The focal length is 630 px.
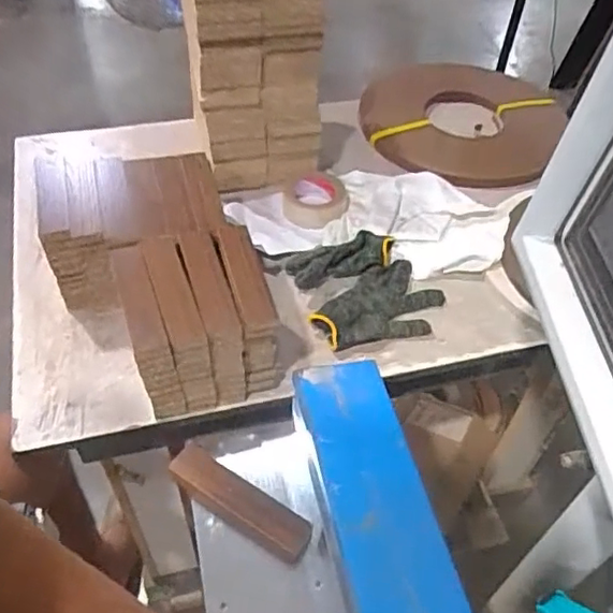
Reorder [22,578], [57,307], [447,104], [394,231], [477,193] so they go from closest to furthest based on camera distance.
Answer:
[22,578] → [57,307] → [394,231] → [477,193] → [447,104]

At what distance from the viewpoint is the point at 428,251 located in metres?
1.03

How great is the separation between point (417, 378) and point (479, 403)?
0.62 metres

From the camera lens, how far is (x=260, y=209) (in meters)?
1.12

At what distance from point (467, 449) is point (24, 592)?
1077 millimetres

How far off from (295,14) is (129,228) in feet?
1.32

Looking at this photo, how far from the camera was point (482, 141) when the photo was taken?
1.28 meters

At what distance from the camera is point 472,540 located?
54.19 inches

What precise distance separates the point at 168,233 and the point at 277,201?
1.180ft

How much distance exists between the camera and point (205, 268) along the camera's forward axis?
77.2 cm

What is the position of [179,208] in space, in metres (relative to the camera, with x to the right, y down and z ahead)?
(-0.163, -0.124, 0.829)

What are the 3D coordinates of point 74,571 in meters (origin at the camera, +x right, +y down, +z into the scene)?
(-0.184, 0.211, 0.488)

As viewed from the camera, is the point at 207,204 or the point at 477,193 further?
the point at 477,193

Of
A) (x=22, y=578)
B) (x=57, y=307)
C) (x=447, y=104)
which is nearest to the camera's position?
(x=22, y=578)

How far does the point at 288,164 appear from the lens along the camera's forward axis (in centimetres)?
110.4

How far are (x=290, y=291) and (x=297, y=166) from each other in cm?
25.7

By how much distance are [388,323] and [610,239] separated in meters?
0.45

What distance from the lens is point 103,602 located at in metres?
0.49

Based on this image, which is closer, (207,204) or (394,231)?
(207,204)

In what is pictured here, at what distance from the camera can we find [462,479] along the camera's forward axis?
138.6 centimetres

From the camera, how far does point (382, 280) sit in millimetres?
987

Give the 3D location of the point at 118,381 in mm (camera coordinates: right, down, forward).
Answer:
(-252, 103, 846)

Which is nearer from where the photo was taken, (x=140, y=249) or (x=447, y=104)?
(x=140, y=249)
